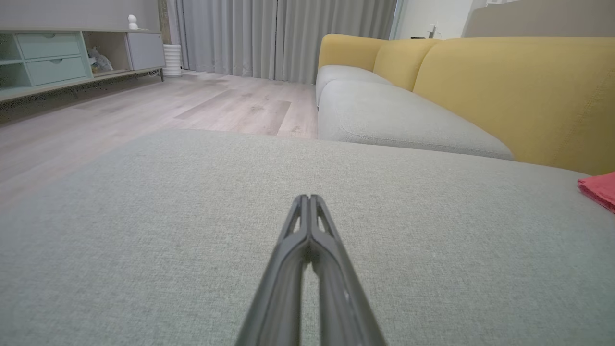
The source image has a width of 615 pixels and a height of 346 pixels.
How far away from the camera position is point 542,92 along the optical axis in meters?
0.66

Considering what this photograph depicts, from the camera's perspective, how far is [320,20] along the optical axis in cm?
310.3

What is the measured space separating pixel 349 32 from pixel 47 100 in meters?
3.27

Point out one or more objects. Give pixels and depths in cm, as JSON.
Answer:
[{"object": "low sideboard", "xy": [58, 57], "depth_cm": 141.9}]

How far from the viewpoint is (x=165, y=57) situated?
263.0 centimetres

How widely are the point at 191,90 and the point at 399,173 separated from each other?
2.55 metres

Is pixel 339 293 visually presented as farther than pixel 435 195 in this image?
No

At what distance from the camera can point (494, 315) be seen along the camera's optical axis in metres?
0.18

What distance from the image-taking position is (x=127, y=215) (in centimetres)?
22.9

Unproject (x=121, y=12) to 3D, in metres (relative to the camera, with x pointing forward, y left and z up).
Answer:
(2.206, 1.837, 1.690)

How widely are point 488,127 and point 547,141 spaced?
0.23 meters

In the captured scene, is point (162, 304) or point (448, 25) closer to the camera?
point (162, 304)

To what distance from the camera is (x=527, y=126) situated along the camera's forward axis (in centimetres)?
69.5

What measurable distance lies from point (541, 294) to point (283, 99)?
7.934 ft

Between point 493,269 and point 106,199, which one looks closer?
point 493,269

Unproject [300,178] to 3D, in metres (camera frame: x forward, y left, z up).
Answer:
(0.309, 0.009, 0.007)

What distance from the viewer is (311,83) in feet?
11.42

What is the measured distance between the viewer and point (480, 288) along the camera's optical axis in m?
0.19
